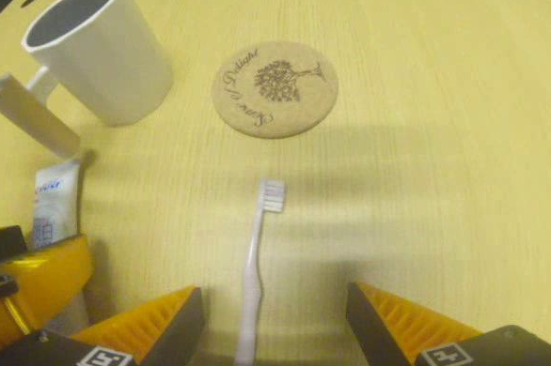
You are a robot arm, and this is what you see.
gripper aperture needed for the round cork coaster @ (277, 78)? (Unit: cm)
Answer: Roughly 8.6 cm.
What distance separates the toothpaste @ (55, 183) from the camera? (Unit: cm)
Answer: 18.5 cm.
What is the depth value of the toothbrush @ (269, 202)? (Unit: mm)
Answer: That's 174 mm.
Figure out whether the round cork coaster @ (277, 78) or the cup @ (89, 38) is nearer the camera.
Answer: The cup is nearer the lens.
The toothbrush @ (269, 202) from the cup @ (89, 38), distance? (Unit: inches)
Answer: ~5.6 in
